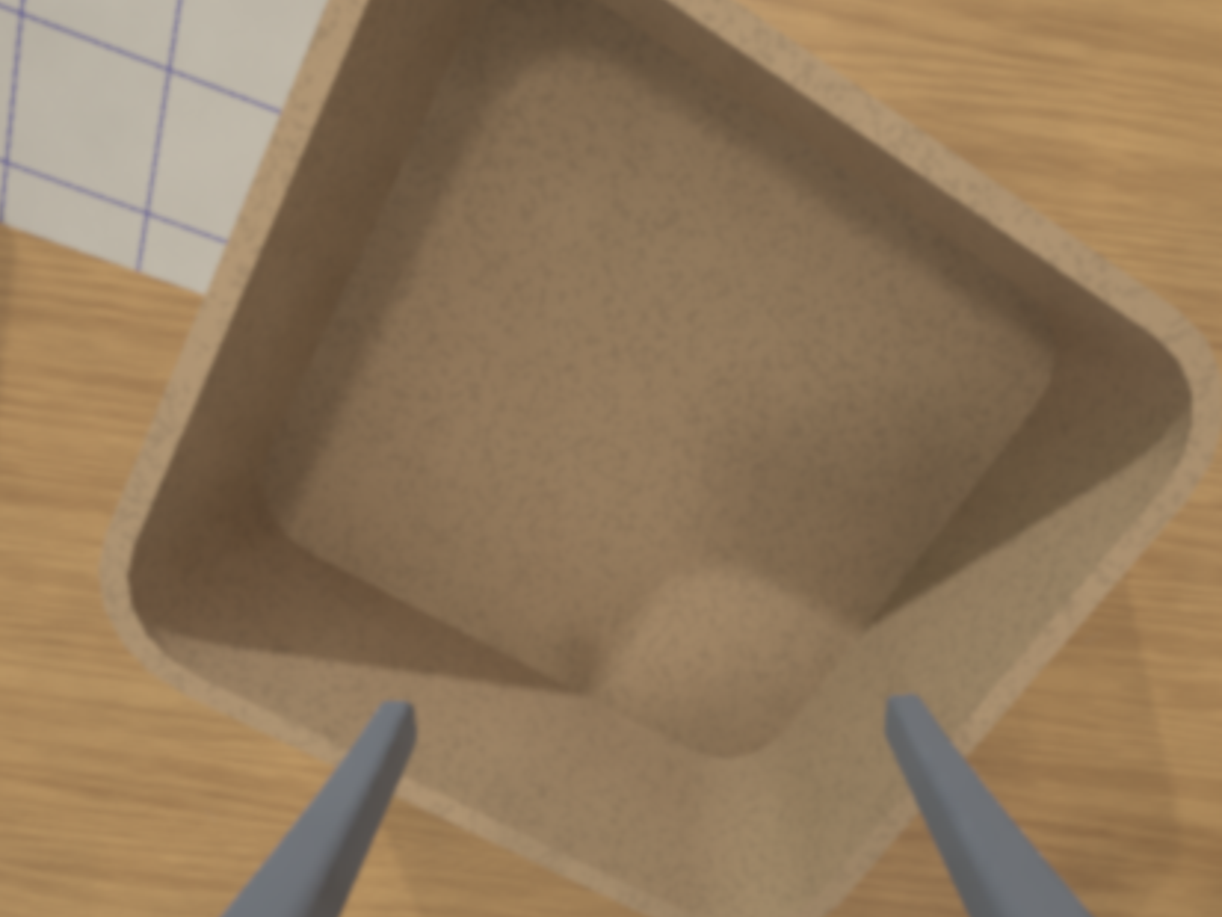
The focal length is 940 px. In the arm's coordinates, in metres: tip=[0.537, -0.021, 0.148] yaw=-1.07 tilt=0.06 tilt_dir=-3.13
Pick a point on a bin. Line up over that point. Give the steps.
Bin: at (634, 418)
Going straight down, the gripper lands at: (660, 462)
Error right in the picture: about -0.007 m
Error up in the picture: about 0.012 m
Picture right, in the arm's axes = (cos(yaw), sin(yaw)) = (cos(-1.07), sin(-1.07)) = (0.480, -0.877)
Picture up, in the arm's axes = (-sin(yaw), cos(yaw)) = (0.877, 0.480)
Move = error right * picture right + error up * picture up = -0.007 * (0.480, -0.877) + 0.012 * (0.877, 0.480) = (0.007, 0.012) m
Target = tip + move = (0.537, -0.021) + (0.007, 0.012) = (0.544, -0.009) m
Distance to move = sqrt(0.007^2 + 0.012^2) = 0.014 m
Already lined up (within 0.02 m)? 0.014 < 0.02, so yes
